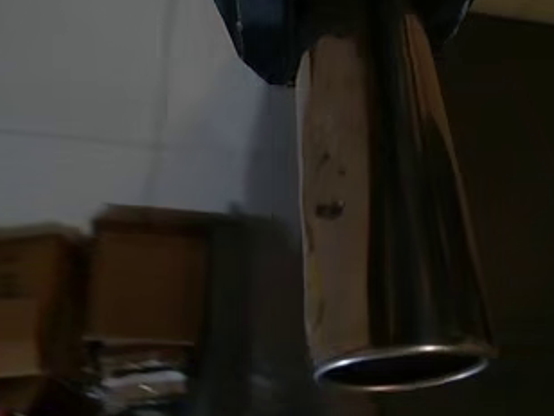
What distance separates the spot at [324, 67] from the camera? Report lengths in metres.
Along the camera's viewing axis, the spot at [324, 67] is 0.071 metres out.

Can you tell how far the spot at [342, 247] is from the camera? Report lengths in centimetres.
Measured from the camera, the spot at [342, 247] is 6.6 centimetres away.

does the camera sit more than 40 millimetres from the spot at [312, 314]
Yes

